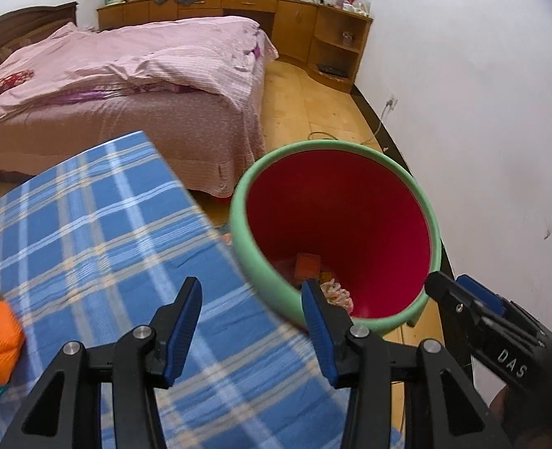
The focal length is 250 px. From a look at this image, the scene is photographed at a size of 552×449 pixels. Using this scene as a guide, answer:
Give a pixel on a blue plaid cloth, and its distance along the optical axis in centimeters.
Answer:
(93, 235), 21.1 centimeters

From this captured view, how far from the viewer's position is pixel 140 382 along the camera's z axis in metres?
0.051

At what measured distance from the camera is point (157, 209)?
246mm

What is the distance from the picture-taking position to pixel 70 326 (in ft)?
0.492

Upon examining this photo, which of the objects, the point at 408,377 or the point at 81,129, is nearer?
the point at 408,377

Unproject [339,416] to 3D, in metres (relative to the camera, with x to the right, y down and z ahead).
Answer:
(0.052, 0.146, 0.148)

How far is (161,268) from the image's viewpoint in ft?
0.674

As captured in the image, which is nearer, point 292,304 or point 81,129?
point 292,304

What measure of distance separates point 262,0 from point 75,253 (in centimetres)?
301.9

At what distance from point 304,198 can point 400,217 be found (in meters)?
0.141

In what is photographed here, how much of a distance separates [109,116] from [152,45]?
57.2cm

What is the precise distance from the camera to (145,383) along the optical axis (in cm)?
5.3

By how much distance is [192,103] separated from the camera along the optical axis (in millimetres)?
640

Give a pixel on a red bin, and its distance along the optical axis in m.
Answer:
[340,214], 0.390 m

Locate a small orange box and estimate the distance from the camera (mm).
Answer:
[309,266], 441 mm

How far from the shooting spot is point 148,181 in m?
0.269

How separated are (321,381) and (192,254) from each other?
15.5cm

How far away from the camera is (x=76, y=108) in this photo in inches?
23.33

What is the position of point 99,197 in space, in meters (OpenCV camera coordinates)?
(-0.204, -0.030, 0.241)
